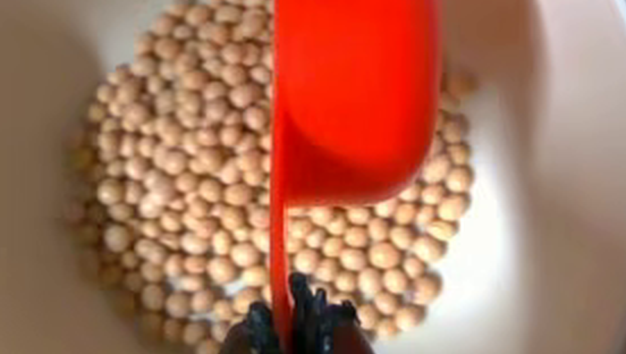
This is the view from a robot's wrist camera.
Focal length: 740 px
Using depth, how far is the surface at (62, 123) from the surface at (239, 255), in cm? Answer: 6.4
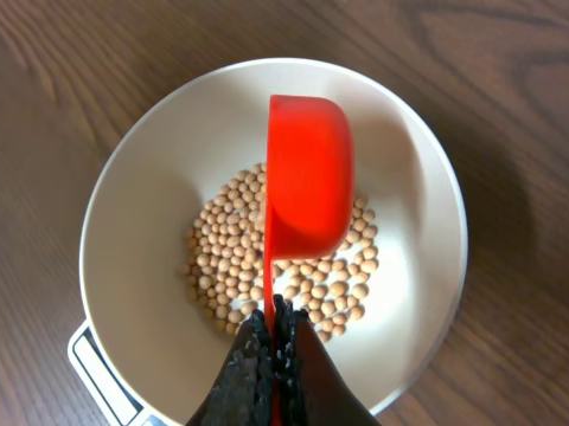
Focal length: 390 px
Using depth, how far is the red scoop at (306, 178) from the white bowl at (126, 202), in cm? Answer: 12.4
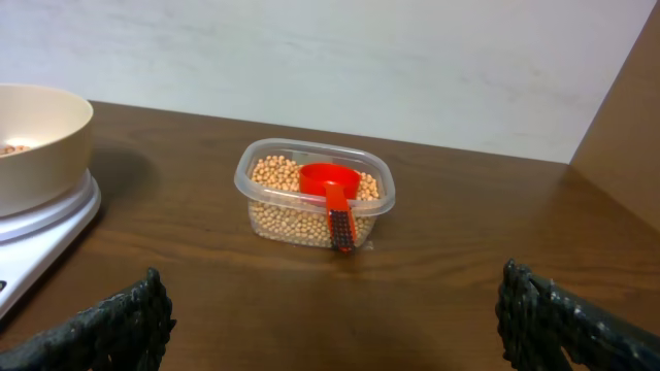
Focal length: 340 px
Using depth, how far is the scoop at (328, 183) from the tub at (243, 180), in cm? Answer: 7.9
